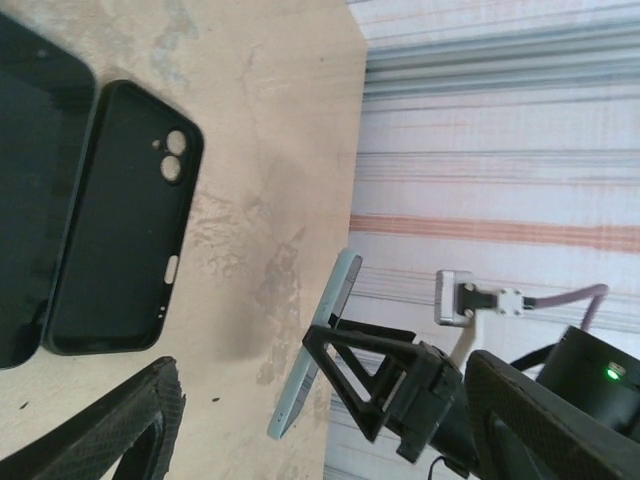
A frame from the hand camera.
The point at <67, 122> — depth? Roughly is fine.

Around 18 centimeters.

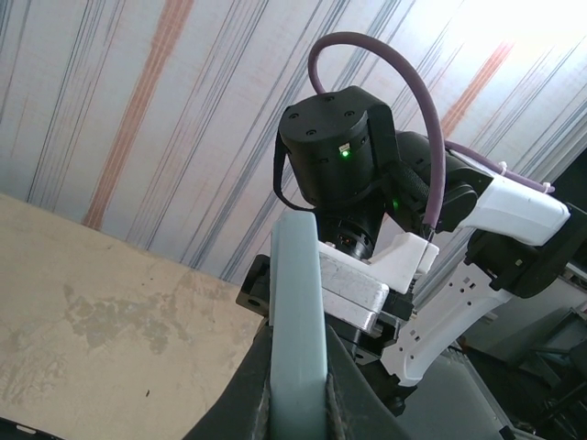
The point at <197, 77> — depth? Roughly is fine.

Around 62 centimeters.

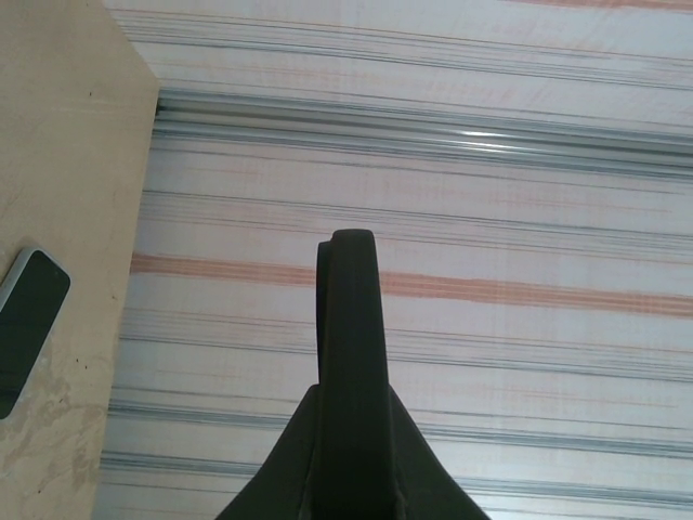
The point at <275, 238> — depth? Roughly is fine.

Around 68 centimeters.

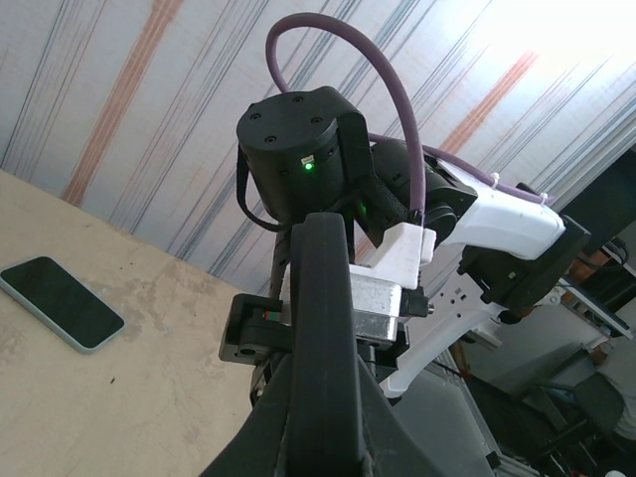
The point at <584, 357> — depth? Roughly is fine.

Around 296 centimeters.

